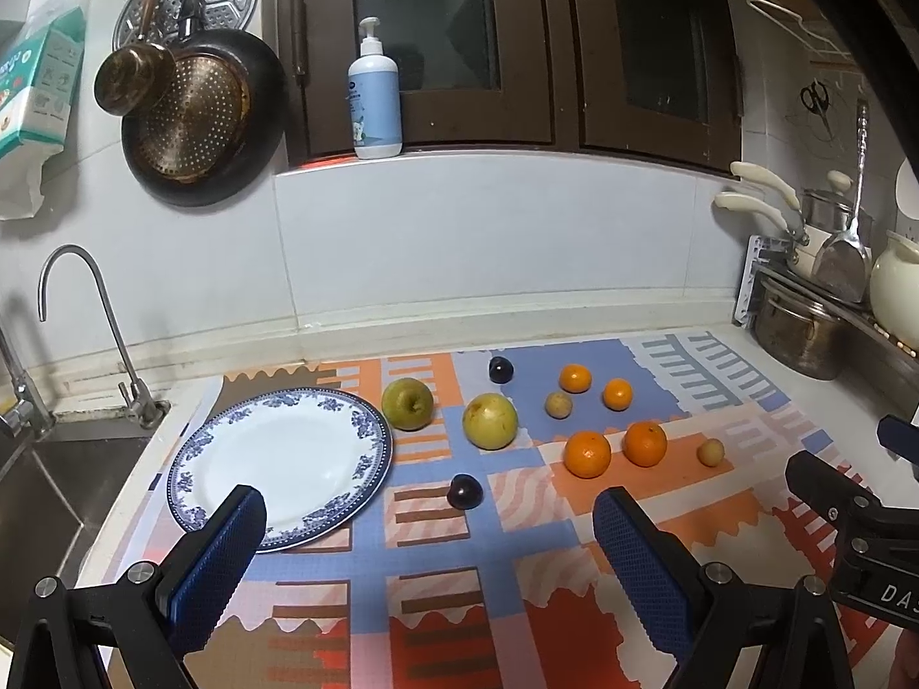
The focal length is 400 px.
direction to move the pump bottle to reach the blue-patterned white plate @ (227,454), left or right: left
If the blue-patterned white plate @ (227,454) were picked up and set down at the yellow pear-like fruit @ (489,421), it would have traveled across the image to the right.
To reach the green apple, the blue-patterned white plate @ (227,454) would have to move horizontally in the image, toward the right.
the on-screen vertical direction for getting the green apple to the pump bottle is up
Vertical direction in the photo, the yellow pear-like fruit @ (489,421) to the pump bottle: up.
Vertical direction of the blue-patterned white plate @ (227,454) from the pump bottle in the frame: down
